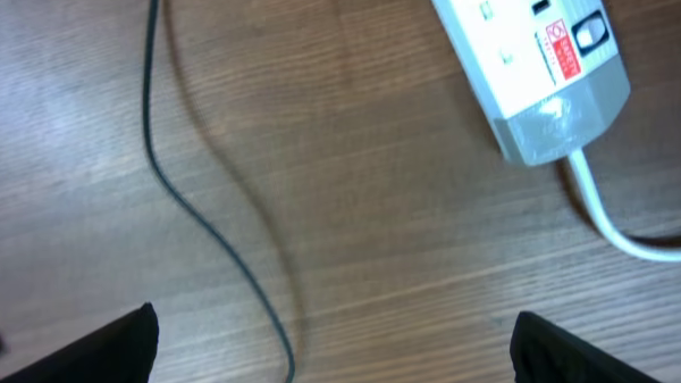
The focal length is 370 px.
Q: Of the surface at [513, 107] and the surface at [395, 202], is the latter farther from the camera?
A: yep
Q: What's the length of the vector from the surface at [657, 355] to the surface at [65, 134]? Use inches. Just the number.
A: 16
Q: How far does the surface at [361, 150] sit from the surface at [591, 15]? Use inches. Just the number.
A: 5
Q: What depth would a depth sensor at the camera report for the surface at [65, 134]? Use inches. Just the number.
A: 8
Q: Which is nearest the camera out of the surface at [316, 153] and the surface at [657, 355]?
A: surface at [316, 153]
